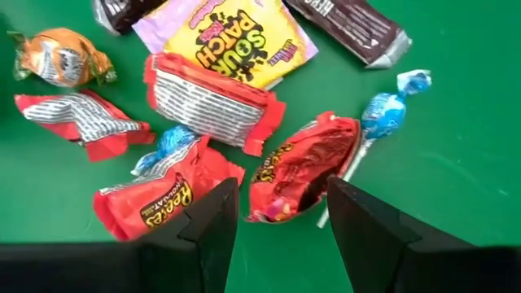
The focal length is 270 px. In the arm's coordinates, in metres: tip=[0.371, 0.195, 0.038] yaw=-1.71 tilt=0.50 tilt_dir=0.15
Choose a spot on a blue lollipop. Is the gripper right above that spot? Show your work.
Blue lollipop: at (383, 113)
Going straight down, the gripper lands at: (284, 190)
Gap right in the image ≈ 0.046 m
Gap up in the image ≈ 0.037 m
Image right, in the arm's axes = (cos(yaw), sin(yaw)) = (cos(-1.71), sin(-1.71)) = (-0.139, -0.990)
Image up, in the arm's axes = (-sin(yaw), cos(yaw)) = (0.990, -0.139)
Move = gap right × image right + gap up × image up = 0.046 × (-0.139, -0.990) + 0.037 × (0.990, -0.139) = (0.030, -0.051) m
New position = tip + move = (0.371, 0.195) + (0.030, -0.051) = (0.401, 0.144) m
Length of the move = √(0.030² + (-0.051)²) = 0.059 m
Lined up (within 0.02 m)? 0.059 ≥ 0.02, so no
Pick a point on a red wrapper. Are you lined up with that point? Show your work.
Red wrapper: at (304, 168)
Going straight down, the gripper lands at: (284, 190)
Gap right in the image ≈ 0.009 m
Gap up in the image ≈ 0.009 m
Image right, in the arm's axes = (cos(yaw), sin(yaw)) = (cos(-1.71), sin(-1.71)) = (-0.139, -0.990)
Image up, in the arm's axes = (-sin(yaw), cos(yaw)) = (0.990, -0.139)
Move = gap right × image right + gap up × image up = 0.009 × (-0.139, -0.990) + 0.009 × (0.990, -0.139) = (0.008, -0.010) m
New position = tip + move = (0.371, 0.195) + (0.008, -0.010) = (0.379, 0.185) m
Length of the move = √(0.008² + (-0.010)²) = 0.013 m
Lined up (within 0.02 m)? 0.013 < 0.02, so yes
